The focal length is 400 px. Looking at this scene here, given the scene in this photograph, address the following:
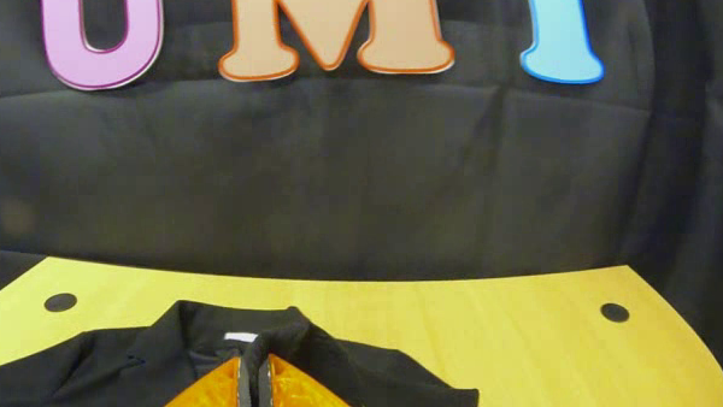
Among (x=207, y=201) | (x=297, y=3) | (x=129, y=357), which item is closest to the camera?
(x=129, y=357)

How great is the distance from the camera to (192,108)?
553 millimetres

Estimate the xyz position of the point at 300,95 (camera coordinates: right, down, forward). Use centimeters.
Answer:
(-8.2, -18.2, 56.5)

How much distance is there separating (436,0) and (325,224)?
0.442 metres

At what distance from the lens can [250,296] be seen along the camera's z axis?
0.545 meters

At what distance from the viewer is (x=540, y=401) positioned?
368 millimetres

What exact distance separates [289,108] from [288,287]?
1.000 feet

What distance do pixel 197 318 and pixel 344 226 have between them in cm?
29.1

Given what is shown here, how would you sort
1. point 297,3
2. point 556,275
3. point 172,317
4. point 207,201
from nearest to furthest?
1. point 172,317
2. point 297,3
3. point 207,201
4. point 556,275

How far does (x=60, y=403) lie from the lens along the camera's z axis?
24.8cm

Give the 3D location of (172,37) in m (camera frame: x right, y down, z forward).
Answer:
(-0.267, -0.297, 0.510)

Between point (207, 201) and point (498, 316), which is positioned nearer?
point (498, 316)

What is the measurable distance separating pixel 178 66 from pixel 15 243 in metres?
0.552

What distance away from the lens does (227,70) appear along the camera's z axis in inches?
21.22

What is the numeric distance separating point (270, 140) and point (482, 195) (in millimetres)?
356

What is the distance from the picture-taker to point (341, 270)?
670mm

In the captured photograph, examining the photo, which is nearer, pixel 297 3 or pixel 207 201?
pixel 297 3

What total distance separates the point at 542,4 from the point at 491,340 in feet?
1.930

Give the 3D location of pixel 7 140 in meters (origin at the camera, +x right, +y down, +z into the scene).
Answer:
(-0.636, -0.152, 0.509)

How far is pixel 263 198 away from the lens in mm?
614

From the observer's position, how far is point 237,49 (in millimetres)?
530

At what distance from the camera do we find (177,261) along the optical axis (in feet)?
2.104

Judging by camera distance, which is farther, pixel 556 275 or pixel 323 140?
pixel 556 275
